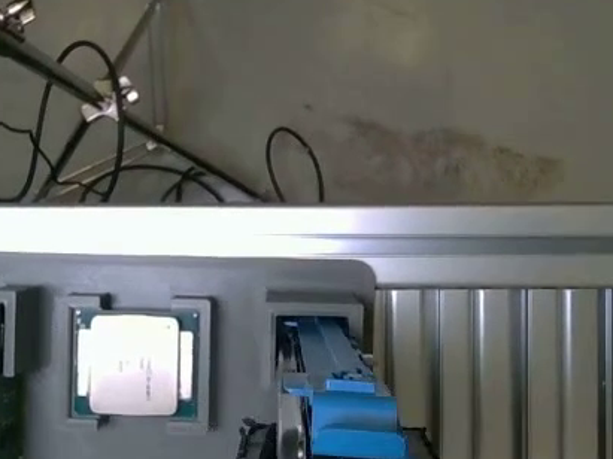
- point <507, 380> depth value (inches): 10.6
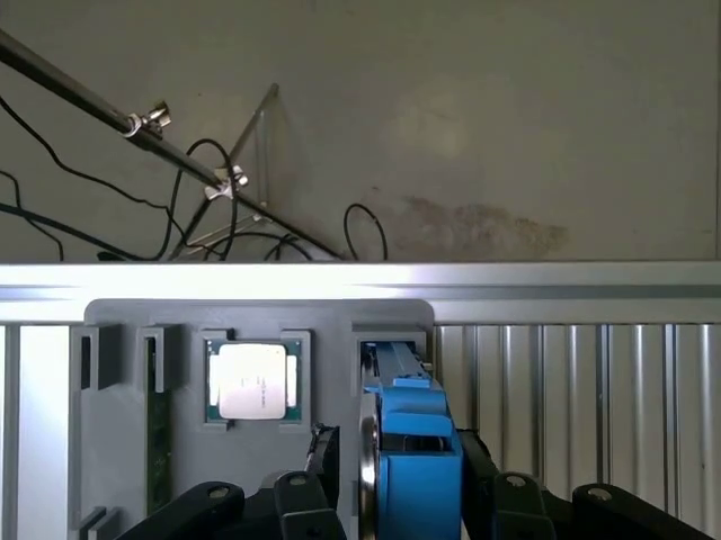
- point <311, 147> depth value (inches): 43.8
